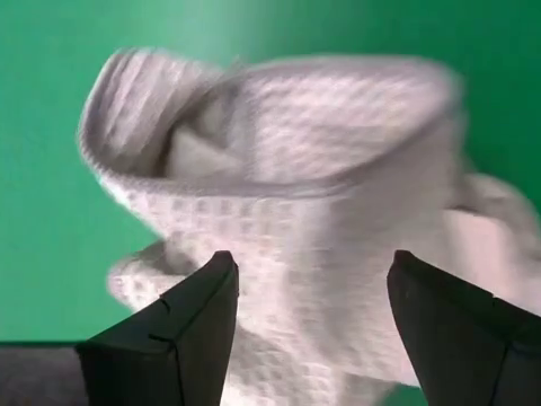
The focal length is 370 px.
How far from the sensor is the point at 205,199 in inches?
5.39

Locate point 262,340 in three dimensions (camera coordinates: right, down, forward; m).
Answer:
(-0.004, 0.061, 0.163)

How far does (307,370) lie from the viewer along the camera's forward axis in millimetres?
164

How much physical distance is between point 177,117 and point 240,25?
0.059m

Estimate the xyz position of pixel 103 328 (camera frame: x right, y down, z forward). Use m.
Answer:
(-0.098, 0.074, 0.214)

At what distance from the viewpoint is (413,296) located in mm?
88

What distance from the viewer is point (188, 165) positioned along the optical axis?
167 millimetres

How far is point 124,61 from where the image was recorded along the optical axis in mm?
155

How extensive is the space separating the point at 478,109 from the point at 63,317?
0.259 meters

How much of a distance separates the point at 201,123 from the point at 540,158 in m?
0.183

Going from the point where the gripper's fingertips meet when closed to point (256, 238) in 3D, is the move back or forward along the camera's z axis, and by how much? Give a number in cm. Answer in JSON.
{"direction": "forward", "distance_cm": 3.1}

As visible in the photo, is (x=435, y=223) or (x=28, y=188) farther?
(x=28, y=188)

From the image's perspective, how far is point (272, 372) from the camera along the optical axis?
0.166 metres

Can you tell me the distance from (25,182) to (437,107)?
206 mm

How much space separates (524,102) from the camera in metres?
0.191

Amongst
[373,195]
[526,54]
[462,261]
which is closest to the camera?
[373,195]

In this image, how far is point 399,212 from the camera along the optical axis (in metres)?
0.144

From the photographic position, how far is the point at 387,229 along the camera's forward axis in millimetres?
144

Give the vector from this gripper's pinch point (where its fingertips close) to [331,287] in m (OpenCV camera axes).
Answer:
(0.012, 0.013, 0.035)

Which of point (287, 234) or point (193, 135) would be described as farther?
point (193, 135)

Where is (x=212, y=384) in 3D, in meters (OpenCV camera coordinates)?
(-0.013, 0.039, 0.079)

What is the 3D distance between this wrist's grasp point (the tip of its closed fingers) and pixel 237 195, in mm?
42

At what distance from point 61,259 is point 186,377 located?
17.5 cm

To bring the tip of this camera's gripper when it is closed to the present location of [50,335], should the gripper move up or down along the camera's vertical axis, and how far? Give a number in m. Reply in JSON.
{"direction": "down", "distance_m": 0.058}

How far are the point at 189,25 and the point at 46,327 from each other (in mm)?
187

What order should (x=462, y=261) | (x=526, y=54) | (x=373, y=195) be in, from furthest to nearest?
(x=526, y=54), (x=462, y=261), (x=373, y=195)

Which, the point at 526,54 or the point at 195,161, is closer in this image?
the point at 195,161
